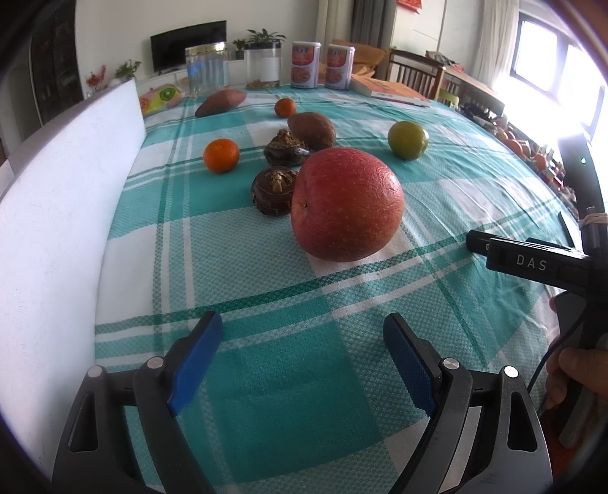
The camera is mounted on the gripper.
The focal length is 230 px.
distance camera to the spot at pixel 295,116 (inches): 9.2
distance from camera to the spot at pixel 338,281 (inches): 5.3
the spot at pixel 208,212 vs the spot at pixel 289,390 depth delta (inches): 2.8
the spot at pixel 241,336 distance from viewpoint (inches): 4.4
